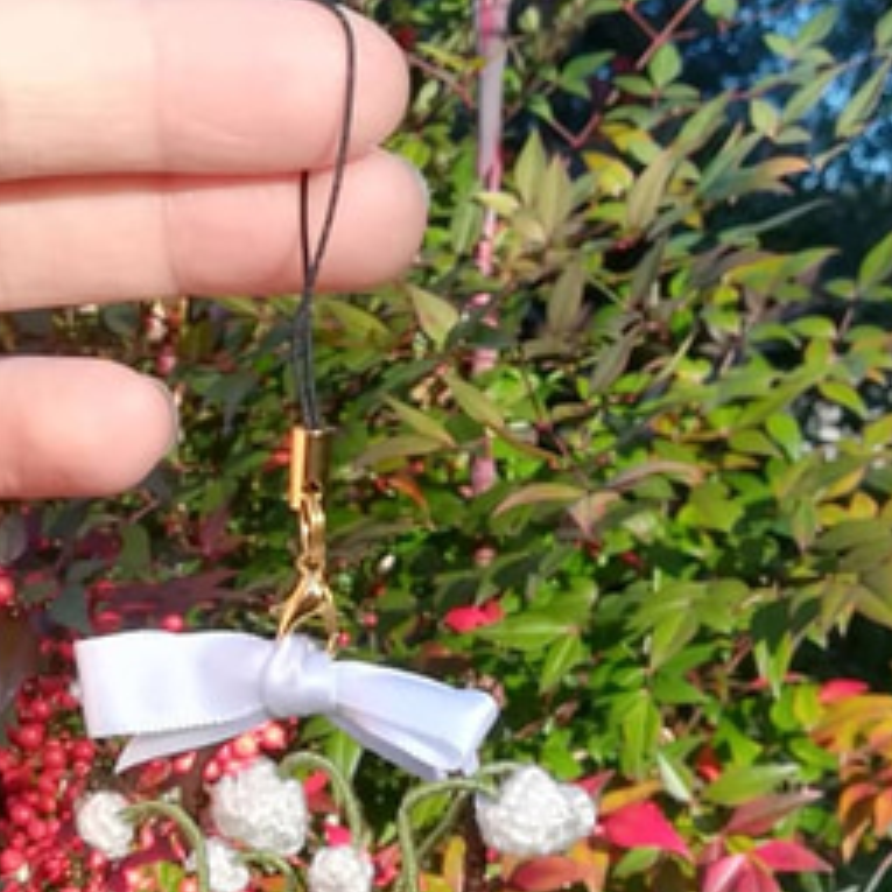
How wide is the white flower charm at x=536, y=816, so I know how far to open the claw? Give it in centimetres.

roughly 1.1 centimeters

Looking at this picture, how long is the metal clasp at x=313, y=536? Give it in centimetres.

About 2.1 centimeters, I think.

